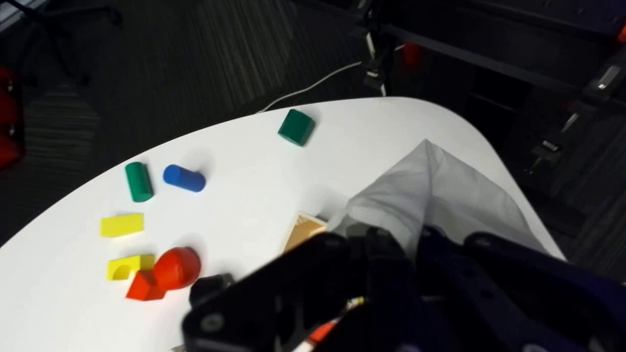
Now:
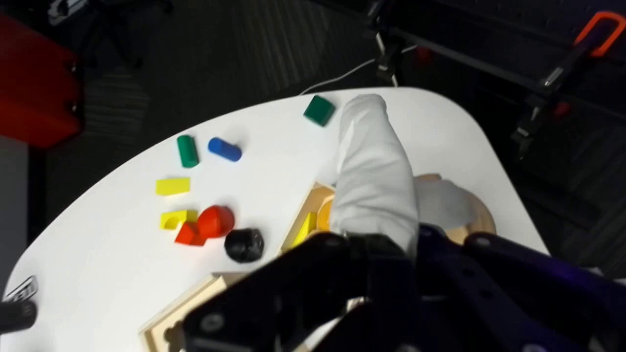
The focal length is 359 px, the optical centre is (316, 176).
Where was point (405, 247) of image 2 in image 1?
on the gripper
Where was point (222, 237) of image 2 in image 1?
[186, 288]
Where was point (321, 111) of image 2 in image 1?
[299, 127]
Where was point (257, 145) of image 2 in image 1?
[224, 172]
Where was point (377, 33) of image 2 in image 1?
[368, 31]
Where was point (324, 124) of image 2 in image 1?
[302, 143]
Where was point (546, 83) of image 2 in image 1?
[600, 86]
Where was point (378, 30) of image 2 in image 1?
[369, 28]
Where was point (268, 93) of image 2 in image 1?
[231, 107]
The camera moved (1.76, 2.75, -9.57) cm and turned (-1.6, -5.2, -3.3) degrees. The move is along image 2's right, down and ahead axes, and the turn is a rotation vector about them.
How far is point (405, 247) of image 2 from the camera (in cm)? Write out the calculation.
Match in image 1: it moves with the camera, so can't triangulate
Depth by eye ~ 11.9 cm
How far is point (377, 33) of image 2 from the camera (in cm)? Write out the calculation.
Match in image 1: (368, 31)
Lens distortion: small
Corrected for the turn = (368, 31) rotated by (1.6, 5.2, 3.3) degrees = (412, 21)
Shift in x = 412 - 377 = 35 px
Pixels from centre = 412 - 316 = 96 px
Depth = (focal length * move right - pixels from centre * move ahead) / shift = (359 * 1.76 - 96 * (-9.57)) / 35 = (631.84 - (-918.72)) / 35 = 1550.56 / 35 = 44.3 cm
